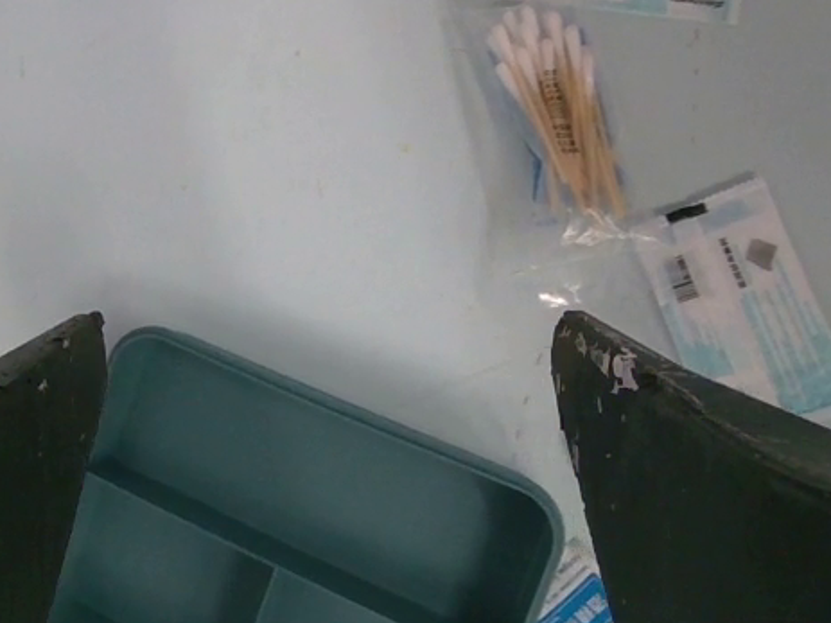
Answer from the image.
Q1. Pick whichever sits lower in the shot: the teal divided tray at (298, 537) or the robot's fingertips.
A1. The teal divided tray at (298, 537) is lower in the shot.

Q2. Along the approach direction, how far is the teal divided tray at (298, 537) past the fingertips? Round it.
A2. 4 centimeters from the fingertips.

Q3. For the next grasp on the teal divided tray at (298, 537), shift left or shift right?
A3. Left for the teal divided tray at (298, 537).

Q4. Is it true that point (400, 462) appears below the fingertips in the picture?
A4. Yes.

